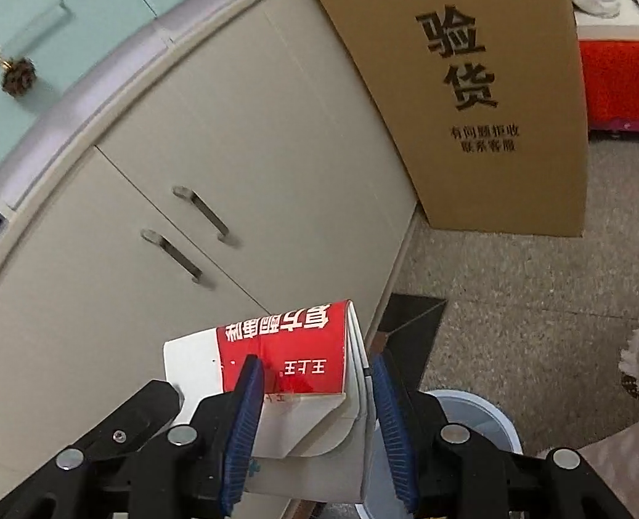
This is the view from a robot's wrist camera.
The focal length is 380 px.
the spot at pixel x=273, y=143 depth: 59 centimetres.
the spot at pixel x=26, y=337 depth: 31 centimetres.
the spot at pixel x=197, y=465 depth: 7 centimetres.
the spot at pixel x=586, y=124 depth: 59 centimetres.
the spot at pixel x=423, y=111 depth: 74 centimetres.
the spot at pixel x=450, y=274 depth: 94 centimetres.
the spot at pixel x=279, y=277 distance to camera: 62 centimetres.
